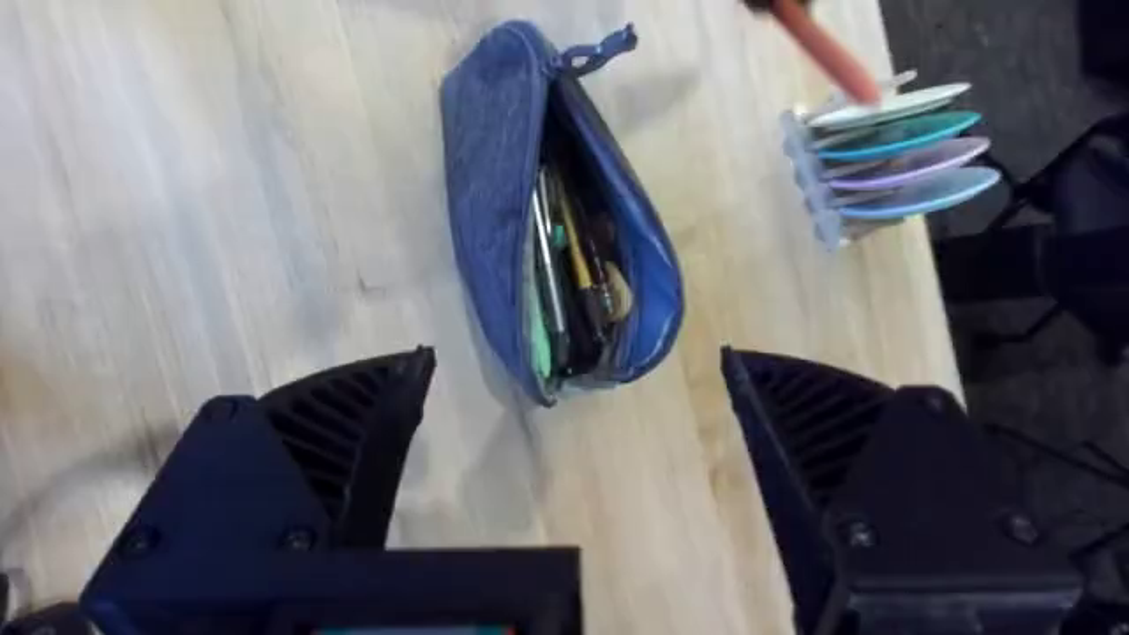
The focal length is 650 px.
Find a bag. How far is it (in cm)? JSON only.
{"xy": [551, 209], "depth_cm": 40.1}
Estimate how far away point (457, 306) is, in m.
0.417
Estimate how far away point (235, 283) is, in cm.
36.1
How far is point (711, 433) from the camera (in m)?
0.500
